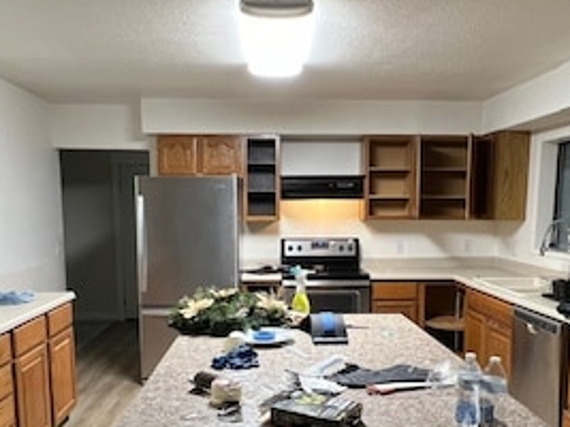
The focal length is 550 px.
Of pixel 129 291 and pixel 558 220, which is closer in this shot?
pixel 558 220

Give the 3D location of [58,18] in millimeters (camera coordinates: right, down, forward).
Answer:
(-1102, -929, 2871)

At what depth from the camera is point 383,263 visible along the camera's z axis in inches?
197

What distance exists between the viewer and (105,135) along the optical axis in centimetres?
513

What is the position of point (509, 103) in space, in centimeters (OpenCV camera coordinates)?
(176, -83, 444)

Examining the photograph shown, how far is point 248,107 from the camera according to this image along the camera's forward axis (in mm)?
4855

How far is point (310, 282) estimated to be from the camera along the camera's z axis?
4.52 m

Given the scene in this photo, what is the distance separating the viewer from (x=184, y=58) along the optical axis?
11.7ft

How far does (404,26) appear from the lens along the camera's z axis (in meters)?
2.97

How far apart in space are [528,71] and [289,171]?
2.11 m

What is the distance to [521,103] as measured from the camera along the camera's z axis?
4208mm

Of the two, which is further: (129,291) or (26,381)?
(129,291)

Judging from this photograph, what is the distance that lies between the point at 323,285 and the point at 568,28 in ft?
8.02

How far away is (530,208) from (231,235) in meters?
2.46

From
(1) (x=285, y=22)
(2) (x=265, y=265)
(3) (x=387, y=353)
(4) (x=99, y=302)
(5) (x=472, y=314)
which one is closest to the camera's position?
(3) (x=387, y=353)

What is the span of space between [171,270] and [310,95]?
1.83 m

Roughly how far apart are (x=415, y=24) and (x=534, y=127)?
197 centimetres

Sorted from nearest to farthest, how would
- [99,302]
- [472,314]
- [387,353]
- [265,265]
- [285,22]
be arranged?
[387,353]
[285,22]
[472,314]
[265,265]
[99,302]

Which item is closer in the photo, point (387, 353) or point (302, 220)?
point (387, 353)

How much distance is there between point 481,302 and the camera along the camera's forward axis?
3976 millimetres

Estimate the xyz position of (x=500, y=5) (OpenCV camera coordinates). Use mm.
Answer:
(989, -927, 2648)

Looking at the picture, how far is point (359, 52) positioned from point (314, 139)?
1671 millimetres

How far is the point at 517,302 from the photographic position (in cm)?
337
